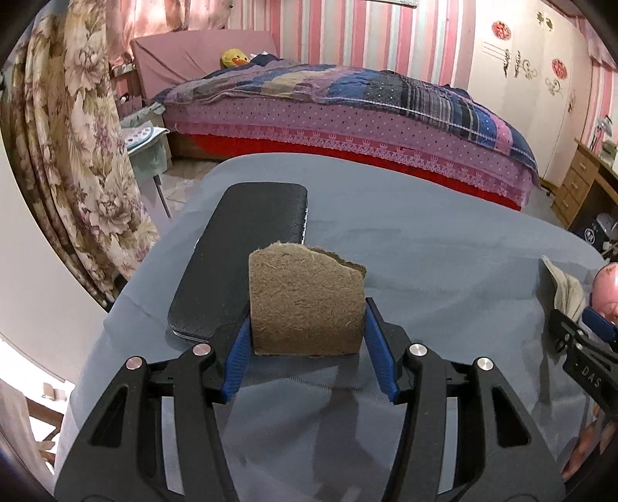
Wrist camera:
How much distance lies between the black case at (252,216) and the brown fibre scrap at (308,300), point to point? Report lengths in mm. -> around 110 mm
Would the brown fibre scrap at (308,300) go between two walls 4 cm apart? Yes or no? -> no
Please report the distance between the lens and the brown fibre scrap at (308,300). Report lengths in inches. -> around 4.1 in
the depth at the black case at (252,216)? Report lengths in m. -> around 0.191 m
